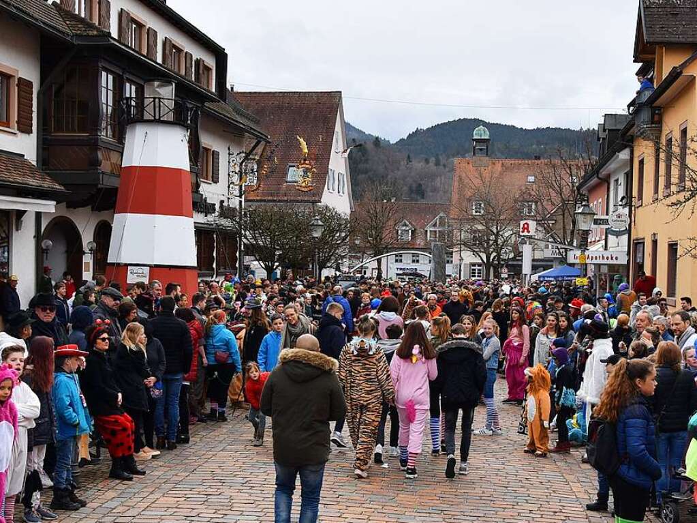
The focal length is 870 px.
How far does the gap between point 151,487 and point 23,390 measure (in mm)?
2342

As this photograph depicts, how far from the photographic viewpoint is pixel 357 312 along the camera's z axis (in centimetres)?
2150

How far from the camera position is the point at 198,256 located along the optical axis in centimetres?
2920

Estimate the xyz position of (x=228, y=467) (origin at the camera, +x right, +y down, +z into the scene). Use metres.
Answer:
(-1.42, 2.44, 10.30)

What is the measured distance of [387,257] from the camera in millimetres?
65125

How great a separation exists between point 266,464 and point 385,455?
1645mm

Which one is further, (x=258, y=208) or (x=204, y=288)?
(x=258, y=208)

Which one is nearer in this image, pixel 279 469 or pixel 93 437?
pixel 279 469

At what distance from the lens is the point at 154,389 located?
10.7 m

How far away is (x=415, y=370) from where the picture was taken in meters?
10.1

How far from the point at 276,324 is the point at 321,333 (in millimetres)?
734

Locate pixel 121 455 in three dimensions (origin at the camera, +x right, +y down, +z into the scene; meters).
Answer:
(-2.49, 2.13, 9.54)

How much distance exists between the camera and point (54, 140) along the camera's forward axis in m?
19.1

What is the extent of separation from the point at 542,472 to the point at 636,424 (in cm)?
437

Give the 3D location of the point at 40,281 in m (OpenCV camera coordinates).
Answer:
(-6.61, 0.42, 18.62)

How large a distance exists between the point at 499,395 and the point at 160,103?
1046 cm

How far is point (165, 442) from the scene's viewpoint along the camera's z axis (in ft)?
37.1

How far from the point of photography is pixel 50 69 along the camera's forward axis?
19.2 meters

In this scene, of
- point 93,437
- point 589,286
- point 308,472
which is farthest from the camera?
point 589,286

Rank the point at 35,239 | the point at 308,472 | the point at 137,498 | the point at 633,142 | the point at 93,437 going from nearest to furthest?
the point at 308,472 → the point at 137,498 → the point at 93,437 → the point at 35,239 → the point at 633,142

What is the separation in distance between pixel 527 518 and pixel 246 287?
46.7 ft

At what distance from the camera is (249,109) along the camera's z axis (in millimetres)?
58312

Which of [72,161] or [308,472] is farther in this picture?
[72,161]
